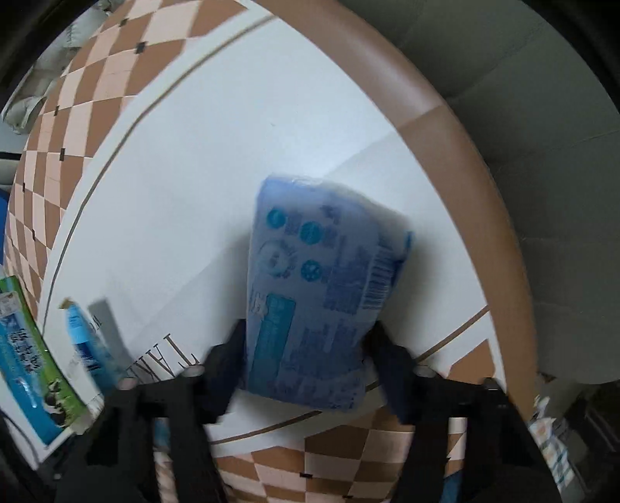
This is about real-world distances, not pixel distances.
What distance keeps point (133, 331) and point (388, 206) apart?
188 millimetres

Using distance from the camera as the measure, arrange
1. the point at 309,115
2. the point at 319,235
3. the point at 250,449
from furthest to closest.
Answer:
the point at 250,449 → the point at 309,115 → the point at 319,235

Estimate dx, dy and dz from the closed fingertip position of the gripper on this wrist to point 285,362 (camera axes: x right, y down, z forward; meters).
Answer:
(-0.011, 0.005, -0.037)

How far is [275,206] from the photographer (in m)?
0.079

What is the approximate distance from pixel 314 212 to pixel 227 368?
6.8 cm

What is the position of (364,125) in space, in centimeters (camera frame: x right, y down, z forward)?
(2.7, -6.6, 9.9)

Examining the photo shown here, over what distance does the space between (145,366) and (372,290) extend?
0.180 m

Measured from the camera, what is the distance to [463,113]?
0.092 m

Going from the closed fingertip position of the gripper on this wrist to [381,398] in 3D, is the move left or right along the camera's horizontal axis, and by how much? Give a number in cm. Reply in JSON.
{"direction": "right", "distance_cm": 4.7}

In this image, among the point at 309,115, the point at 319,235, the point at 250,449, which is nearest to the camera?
the point at 319,235

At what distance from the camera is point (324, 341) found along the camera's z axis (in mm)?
90

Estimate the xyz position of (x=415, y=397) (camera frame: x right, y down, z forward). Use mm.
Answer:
(37, 47, 68)

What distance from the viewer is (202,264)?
12.1cm

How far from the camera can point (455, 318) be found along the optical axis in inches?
4.61

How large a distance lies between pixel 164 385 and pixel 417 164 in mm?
145

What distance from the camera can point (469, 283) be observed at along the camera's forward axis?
4.40 inches

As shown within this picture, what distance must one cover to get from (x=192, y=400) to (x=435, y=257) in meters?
0.124

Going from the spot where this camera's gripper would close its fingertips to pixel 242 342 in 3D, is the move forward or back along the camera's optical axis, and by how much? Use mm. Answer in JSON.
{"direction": "back", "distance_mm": 31}

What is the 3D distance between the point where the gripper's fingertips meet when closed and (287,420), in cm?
7.9

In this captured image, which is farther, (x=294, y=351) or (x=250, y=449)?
(x=250, y=449)

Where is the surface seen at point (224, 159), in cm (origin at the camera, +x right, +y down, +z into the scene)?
(-4.3, -5.2, 10.8)

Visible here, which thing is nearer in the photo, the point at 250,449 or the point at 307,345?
the point at 307,345

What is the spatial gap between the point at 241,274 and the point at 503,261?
0.491ft

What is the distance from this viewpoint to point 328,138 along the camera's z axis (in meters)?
0.102

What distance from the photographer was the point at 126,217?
11.8cm

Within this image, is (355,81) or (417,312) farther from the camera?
(417,312)

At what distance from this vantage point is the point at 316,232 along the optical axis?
80 millimetres
